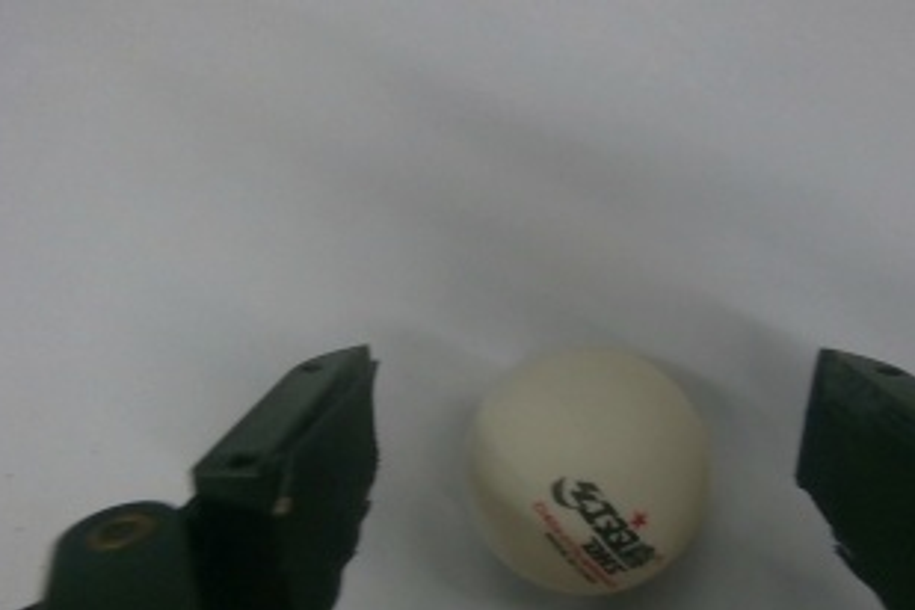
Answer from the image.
Does a 57 millimetres opening suffice to grasp the ball at pixel <590, 463> across its width?
Answer: yes
What's the depth to the ball at pixel <590, 463>, in mm? No need to be exact.
Answer: 90
